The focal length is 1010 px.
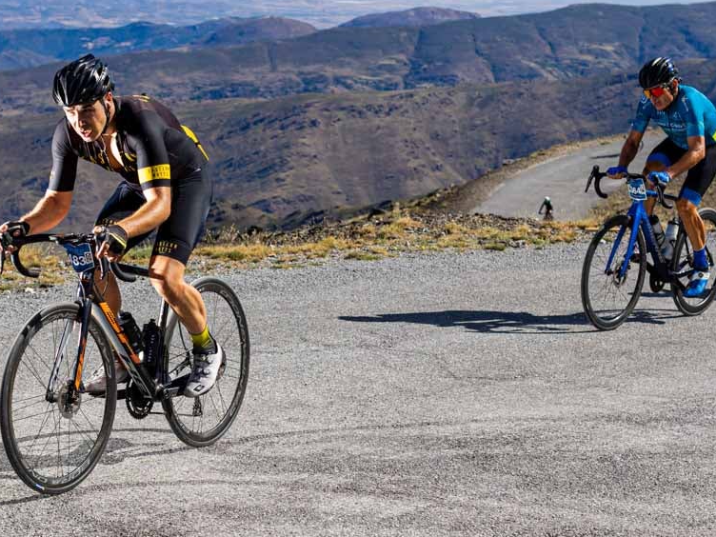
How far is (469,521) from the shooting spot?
5021 mm

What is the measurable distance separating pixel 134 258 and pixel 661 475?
11141mm

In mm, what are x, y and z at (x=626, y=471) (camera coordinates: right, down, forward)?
(1543, 1170, 5784)

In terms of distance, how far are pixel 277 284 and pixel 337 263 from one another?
6.10 ft

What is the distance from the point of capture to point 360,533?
487 centimetres

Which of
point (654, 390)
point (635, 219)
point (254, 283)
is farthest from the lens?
point (254, 283)

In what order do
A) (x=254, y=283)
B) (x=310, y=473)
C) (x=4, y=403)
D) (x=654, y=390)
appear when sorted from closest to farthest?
(x=4, y=403) < (x=310, y=473) < (x=654, y=390) < (x=254, y=283)

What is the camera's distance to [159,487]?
5421 millimetres

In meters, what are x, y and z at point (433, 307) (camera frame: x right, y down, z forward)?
(0.82, 0.42, 10.87)

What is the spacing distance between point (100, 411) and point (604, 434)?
3.16m

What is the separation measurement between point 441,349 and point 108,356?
4118 mm

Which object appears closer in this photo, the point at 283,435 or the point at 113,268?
the point at 113,268

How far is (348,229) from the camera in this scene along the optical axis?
21.0m

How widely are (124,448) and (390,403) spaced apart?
2.04 meters

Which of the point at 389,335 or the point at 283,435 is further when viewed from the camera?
the point at 389,335

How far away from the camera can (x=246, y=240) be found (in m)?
19.3

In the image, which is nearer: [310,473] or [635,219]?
[310,473]

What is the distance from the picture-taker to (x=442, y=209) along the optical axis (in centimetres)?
5020

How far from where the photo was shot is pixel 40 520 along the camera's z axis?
498 cm

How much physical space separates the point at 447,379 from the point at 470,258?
650 cm

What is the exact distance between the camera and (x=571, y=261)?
45.8 ft

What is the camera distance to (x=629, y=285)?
389 inches

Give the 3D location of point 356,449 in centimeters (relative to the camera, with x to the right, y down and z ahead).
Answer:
(-1, 110, 614)
